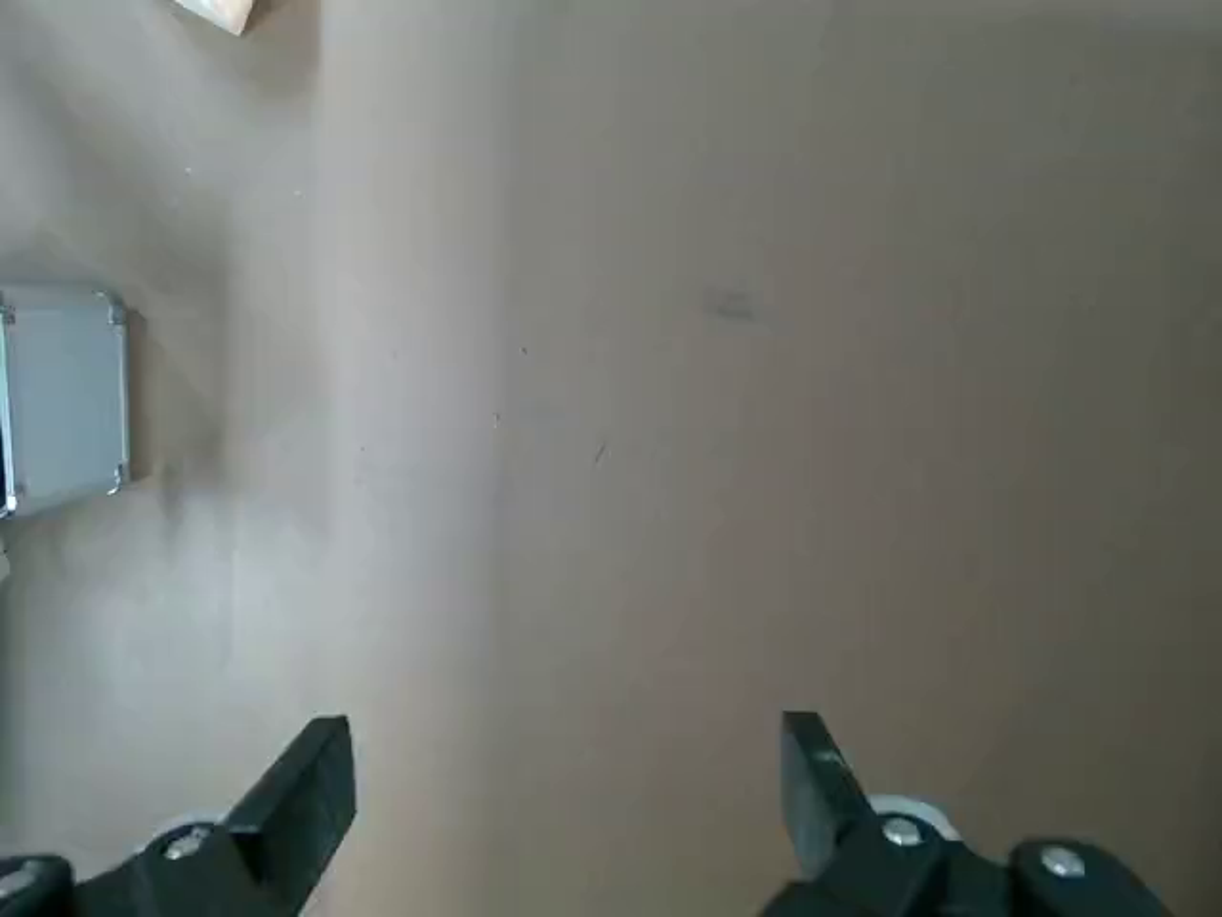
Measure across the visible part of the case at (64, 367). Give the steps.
Actual size: about 15.7 cm
Edges: (64, 287), (64, 501)
Size in the image = 501 - 287 = 214 px
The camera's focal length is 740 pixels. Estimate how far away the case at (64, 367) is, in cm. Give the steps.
Distance from the camera = focal length * actual size / size in the image = 740 * 15.7 / 214 = 54.3 cm
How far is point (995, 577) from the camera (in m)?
0.576
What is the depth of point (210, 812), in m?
0.661
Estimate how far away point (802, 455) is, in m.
0.573
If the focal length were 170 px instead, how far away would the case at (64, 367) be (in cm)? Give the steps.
Distance from the camera = focal length * actual size / size in the image = 170 * 15.7 / 214 = 12.5 cm
